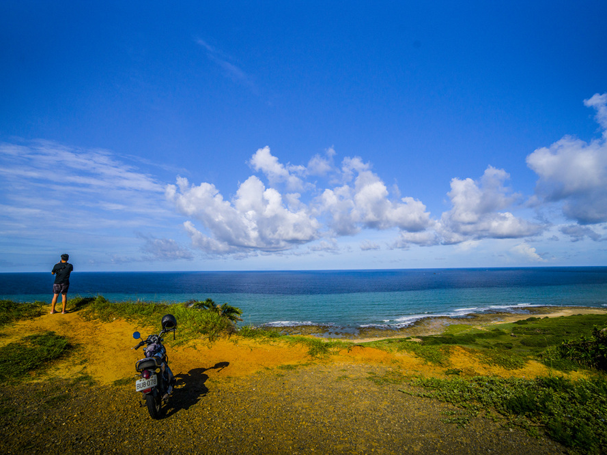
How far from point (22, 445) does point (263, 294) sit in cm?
6408

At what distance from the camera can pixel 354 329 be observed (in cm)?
3053

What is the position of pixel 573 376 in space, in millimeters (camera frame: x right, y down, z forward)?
(9617, 5349, 9343)

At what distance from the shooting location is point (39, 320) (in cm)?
1283

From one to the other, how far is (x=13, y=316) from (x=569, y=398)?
21533 millimetres

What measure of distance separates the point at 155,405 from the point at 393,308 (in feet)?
145

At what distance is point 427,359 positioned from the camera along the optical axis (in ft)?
36.8

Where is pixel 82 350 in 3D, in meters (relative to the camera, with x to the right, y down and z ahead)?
(-8.57, 4.84, 10.31)

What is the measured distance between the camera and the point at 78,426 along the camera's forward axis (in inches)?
230

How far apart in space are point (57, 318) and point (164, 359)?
34.5 feet

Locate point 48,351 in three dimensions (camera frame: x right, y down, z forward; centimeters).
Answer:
(-914, 450, 955)

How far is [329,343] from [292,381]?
4459 millimetres

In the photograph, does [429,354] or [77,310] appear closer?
[429,354]

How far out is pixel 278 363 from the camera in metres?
10.4

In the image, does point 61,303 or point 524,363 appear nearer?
point 524,363

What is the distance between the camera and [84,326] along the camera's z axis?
42.2 ft

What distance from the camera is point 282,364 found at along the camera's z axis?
10311 mm

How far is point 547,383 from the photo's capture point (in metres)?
7.83

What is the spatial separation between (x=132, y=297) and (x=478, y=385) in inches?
2405

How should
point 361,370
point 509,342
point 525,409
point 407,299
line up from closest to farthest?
point 525,409 → point 361,370 → point 509,342 → point 407,299

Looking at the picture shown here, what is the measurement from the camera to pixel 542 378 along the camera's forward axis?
8.35m

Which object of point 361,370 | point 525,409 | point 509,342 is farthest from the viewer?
point 509,342
